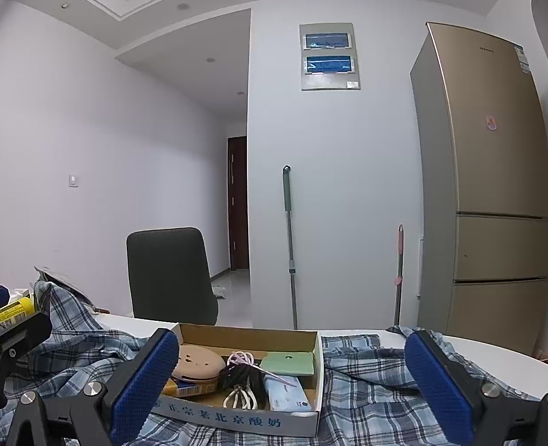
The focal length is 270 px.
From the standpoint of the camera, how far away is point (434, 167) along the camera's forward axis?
1047 millimetres

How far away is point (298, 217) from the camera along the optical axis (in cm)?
144.1

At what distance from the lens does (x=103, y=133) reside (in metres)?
1.819

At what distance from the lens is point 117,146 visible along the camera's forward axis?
200.2 centimetres

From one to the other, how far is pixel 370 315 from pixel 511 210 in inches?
36.55

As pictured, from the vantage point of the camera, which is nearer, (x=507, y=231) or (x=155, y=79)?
(x=507, y=231)

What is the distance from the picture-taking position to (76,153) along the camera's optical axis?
155.6 cm

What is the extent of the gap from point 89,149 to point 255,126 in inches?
52.33

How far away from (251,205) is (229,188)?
294.5 cm

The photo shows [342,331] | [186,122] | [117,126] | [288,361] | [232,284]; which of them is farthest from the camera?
[232,284]

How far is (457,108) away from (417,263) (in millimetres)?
841

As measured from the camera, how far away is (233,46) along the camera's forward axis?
80.17 inches

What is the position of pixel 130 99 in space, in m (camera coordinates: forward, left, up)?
(2.090, 1.334, 1.179)

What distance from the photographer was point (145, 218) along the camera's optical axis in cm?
243.4

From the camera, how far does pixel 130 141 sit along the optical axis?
216.9 centimetres

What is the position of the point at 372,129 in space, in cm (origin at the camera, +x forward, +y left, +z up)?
(132.7, -51.5, 51.0)
